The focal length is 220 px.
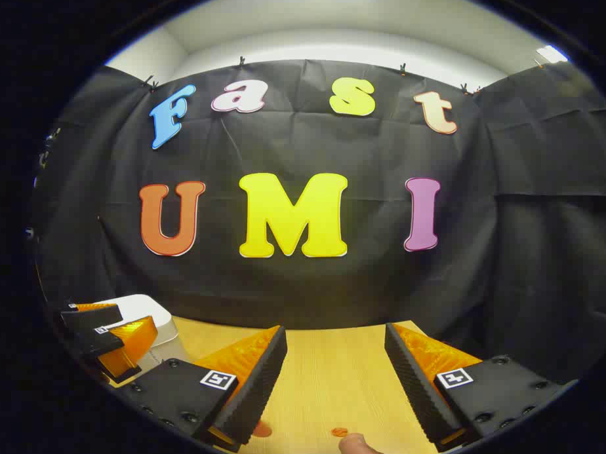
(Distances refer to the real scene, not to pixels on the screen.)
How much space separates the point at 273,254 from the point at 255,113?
625 millimetres

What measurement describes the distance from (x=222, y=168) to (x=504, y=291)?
47.84 inches

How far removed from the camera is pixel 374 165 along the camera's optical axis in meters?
0.704

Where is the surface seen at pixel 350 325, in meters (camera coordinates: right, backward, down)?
(0.171, -0.714, 0.431)

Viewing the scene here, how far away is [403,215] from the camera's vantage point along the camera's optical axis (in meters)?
0.683

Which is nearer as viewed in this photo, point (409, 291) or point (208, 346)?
point (208, 346)

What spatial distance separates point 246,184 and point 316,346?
66.1cm

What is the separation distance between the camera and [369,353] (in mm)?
527

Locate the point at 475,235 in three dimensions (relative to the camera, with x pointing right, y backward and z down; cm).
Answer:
(68.0, -62.8, 3.3)

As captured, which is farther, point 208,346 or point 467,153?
point 467,153

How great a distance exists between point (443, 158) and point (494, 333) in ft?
2.923

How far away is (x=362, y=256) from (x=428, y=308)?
40.7 cm

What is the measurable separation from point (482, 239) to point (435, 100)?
75.6 centimetres

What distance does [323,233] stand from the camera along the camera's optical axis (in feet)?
2.263

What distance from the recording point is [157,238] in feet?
2.183

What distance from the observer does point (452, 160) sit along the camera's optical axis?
0.658m

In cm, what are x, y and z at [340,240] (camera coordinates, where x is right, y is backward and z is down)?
(12.5, -69.1, 5.2)

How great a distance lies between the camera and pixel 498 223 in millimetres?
576

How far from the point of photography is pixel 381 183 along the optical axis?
0.697m

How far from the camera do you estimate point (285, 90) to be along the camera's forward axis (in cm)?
75.7
